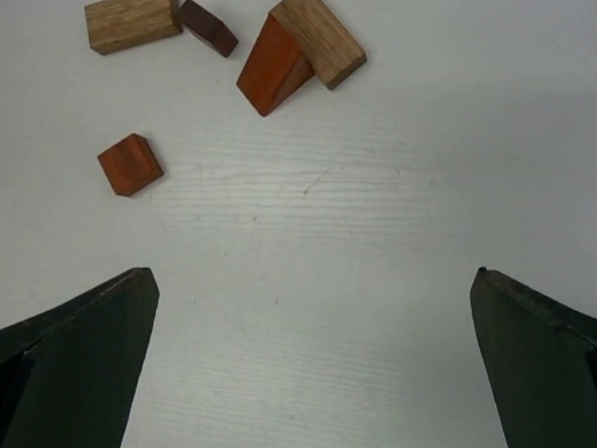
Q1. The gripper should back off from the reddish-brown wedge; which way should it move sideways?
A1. Right

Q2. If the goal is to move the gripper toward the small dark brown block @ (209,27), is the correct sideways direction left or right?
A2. Left

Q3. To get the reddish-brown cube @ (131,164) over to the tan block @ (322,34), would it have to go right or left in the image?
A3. Right

